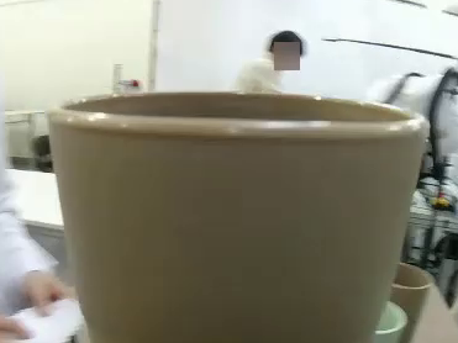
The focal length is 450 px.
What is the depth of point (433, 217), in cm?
231.1
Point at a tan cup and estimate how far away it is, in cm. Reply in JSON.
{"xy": [235, 222], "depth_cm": 6.2}
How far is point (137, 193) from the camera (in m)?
0.063
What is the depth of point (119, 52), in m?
4.496
